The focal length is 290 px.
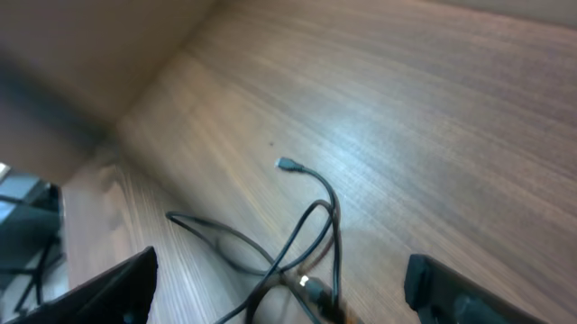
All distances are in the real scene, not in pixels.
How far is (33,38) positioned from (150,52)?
0.743 ft

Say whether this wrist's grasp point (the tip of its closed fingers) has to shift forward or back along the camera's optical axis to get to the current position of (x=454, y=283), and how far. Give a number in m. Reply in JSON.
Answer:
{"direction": "back", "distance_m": 0.023}

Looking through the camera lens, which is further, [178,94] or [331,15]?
[178,94]

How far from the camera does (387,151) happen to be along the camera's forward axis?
343 mm

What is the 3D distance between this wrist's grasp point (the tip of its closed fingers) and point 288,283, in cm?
26.6

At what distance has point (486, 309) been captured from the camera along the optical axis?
0.200 ft

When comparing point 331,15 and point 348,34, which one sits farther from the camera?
point 331,15

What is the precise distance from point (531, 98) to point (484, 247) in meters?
0.16

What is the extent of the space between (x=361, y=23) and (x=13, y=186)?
236.4 cm

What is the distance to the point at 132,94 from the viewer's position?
0.77 meters

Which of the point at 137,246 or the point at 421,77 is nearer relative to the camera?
the point at 421,77

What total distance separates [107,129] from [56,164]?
0.16 meters

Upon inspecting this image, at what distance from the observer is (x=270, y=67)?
0.53 m

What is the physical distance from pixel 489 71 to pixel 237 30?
19.89 inches

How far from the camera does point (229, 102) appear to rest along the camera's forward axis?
21.55 inches

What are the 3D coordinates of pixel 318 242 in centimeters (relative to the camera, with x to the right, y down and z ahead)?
(3.9, 9.5, 34.1)

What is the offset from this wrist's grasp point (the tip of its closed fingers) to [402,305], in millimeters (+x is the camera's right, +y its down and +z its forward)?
(110, 100, 176)

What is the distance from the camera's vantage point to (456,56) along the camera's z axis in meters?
0.35

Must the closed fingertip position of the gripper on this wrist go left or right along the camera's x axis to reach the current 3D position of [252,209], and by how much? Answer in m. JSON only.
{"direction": "left", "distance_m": 0.046}

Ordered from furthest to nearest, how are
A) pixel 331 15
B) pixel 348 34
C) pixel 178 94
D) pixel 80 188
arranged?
1. pixel 80 188
2. pixel 178 94
3. pixel 331 15
4. pixel 348 34

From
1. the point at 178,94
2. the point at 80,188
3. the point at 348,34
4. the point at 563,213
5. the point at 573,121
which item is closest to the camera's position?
the point at 563,213

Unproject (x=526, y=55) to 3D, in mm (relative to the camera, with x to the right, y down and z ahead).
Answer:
(254, -112, 305)

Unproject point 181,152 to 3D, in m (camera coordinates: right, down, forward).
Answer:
(-0.200, -0.017, 0.562)

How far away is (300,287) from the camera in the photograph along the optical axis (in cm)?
32.9

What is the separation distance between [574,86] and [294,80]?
335 millimetres

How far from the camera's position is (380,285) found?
0.29 m

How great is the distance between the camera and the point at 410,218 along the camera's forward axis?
30.0 centimetres
